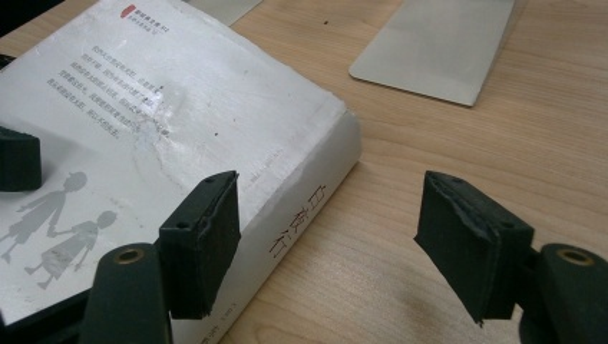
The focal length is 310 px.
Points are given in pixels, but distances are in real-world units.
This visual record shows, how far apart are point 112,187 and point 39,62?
0.292ft

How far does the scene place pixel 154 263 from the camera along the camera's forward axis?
2.44 inches

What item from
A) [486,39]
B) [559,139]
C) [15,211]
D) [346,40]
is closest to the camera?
[15,211]

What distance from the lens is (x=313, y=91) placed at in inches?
5.89

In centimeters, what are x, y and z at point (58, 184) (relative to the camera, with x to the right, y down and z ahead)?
(-10.7, 0.5, 13.5)

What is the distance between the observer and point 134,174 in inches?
5.38

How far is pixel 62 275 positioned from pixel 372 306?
0.114 m

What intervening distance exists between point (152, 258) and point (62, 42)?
6.61 inches

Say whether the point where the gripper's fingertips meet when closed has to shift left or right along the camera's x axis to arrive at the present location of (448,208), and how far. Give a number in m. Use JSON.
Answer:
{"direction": "right", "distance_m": 0.026}

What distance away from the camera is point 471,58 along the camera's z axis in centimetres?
19.6

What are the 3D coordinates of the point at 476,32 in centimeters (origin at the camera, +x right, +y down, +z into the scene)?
(11.8, -9.5, 21.0)

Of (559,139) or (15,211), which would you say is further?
(559,139)

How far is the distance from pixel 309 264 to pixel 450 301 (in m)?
0.060

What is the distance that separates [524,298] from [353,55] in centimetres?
20.0

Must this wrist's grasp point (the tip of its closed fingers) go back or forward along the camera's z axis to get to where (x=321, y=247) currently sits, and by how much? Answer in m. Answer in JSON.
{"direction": "forward", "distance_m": 0.035}

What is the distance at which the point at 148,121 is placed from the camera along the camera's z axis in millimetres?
147

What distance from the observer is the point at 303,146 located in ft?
0.439

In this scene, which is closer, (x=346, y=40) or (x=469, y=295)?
(x=469, y=295)

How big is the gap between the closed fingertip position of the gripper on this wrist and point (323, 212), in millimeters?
48

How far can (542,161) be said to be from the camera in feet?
0.491

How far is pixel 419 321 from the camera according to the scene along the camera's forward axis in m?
0.121

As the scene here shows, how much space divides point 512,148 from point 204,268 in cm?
15.9

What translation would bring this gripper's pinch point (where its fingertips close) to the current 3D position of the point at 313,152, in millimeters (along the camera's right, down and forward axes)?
(-5, -15, 21)

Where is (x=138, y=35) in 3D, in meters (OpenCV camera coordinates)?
(-0.089, -0.074, 0.167)

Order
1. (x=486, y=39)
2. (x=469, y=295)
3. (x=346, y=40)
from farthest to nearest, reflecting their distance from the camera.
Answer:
(x=346, y=40) > (x=486, y=39) > (x=469, y=295)

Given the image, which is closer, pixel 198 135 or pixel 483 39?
pixel 198 135

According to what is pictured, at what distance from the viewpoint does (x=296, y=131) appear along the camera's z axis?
5.44 inches
